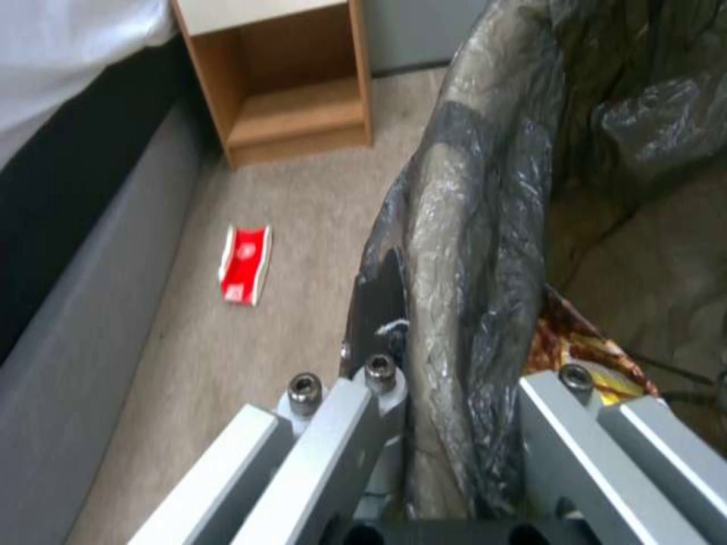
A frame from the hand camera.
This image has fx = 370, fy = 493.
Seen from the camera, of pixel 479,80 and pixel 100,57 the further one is pixel 100,57.
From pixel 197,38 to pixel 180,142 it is 0.186 meters.
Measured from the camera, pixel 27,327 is 0.497 meters away.
